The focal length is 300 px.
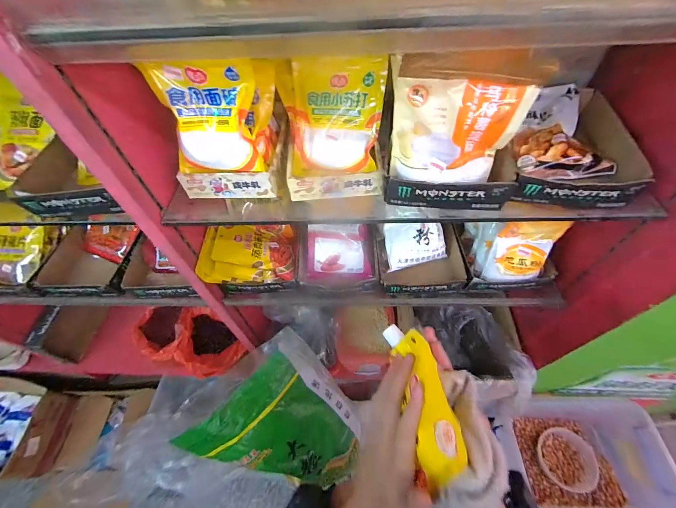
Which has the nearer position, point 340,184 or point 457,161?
point 457,161

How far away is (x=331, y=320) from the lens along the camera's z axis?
0.95 meters

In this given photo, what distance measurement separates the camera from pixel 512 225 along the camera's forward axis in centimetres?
55.3

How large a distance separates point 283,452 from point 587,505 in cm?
84.0

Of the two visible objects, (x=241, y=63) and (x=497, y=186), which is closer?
(x=241, y=63)

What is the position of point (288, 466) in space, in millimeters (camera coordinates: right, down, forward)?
(-125, 531, 753)

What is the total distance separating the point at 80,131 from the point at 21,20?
9.8 cm

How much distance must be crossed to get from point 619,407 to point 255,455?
3.289ft

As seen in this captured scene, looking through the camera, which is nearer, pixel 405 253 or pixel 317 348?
pixel 405 253

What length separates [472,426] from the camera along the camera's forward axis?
0.26 meters

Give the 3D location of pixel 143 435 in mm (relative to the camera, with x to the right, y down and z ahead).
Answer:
(-609, 566, 941)

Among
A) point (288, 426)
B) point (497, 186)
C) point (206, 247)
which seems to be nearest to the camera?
point (497, 186)

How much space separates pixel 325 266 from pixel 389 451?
442 millimetres

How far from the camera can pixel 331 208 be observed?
0.69 metres

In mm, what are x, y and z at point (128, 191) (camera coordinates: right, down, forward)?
(-285, -85, 409)

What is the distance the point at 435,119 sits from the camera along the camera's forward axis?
375 millimetres

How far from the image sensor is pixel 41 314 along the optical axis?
0.94 meters

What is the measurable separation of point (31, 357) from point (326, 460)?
40.28 inches

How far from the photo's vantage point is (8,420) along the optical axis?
1.13m

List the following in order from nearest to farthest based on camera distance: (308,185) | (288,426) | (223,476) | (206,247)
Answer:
(308,185) < (206,247) < (288,426) < (223,476)

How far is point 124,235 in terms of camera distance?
0.76 meters

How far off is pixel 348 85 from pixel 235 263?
0.40 meters

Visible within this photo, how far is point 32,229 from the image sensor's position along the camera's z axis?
69.8cm
